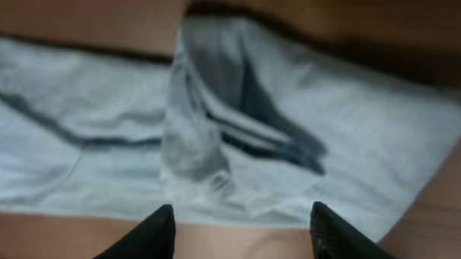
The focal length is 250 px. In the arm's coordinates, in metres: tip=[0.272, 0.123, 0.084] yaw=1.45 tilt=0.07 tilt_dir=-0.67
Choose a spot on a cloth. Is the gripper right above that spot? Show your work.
Cloth: at (139, 152)
Spot straight below the gripper: (247, 117)
Error right in the image ≈ -0.088 m
Error up in the image ≈ -0.034 m
Image right, in the arm's axes = (cos(yaw), sin(yaw)) = (cos(1.45), sin(1.45)) = (0.121, 0.993)
Image up, in the arm's axes = (-sin(yaw), cos(yaw)) = (-0.993, 0.121)
Move = error right · image right + error up · image up = -0.088 · (0.121, 0.993) + (-0.034) · (-0.993, 0.121) = (0.023, -0.091) m
Goal = tip + move = (0.272, 0.123) + (0.023, -0.091) = (0.295, 0.032) m
Distance to move = √(0.023² + (-0.091)²) = 0.094 m
Lined up (within 0.02 m)? 0.094 ≥ 0.02, so no
